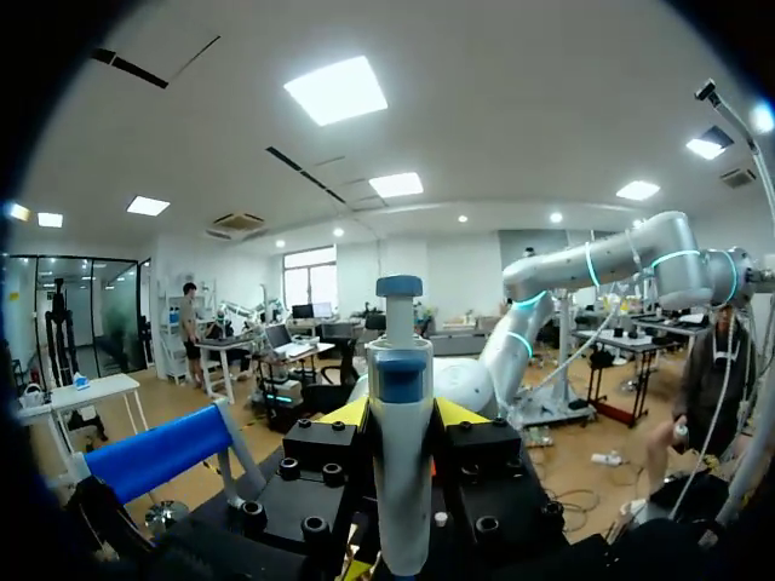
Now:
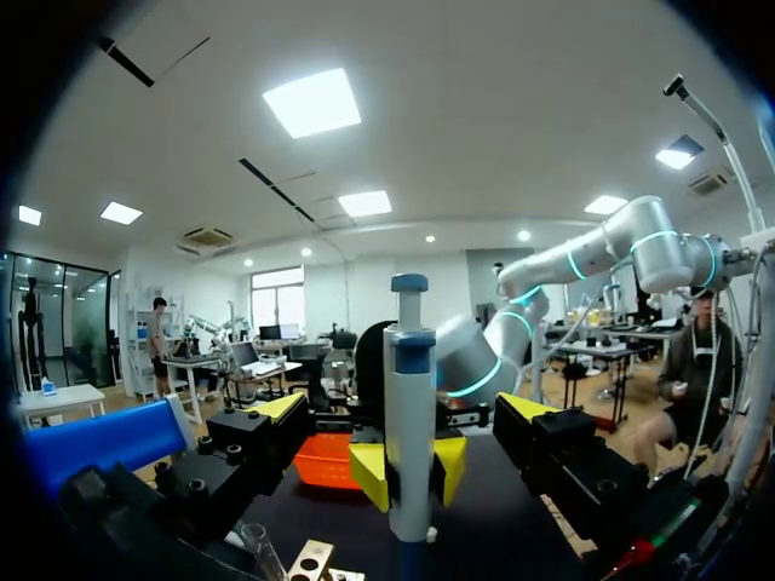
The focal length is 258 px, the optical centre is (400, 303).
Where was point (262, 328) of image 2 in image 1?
[294, 307]
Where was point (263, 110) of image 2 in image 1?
[286, 100]
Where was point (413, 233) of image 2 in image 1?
[445, 212]
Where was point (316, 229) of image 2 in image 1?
[348, 210]
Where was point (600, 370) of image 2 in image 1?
[626, 360]
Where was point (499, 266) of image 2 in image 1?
[528, 252]
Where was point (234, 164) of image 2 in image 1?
[260, 152]
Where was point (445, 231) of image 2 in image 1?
[476, 212]
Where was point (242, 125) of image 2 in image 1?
[266, 115]
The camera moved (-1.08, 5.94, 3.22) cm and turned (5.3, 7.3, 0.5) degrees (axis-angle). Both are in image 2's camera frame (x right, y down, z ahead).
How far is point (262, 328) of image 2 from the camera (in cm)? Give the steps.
Match in image 1: (294, 307)
Lens distortion: too large to triangulate
Depth ≈ 543.5 cm
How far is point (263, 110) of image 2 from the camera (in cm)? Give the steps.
Match in image 1: (286, 100)
Lens distortion: too large to triangulate
Depth ≈ 127.9 cm
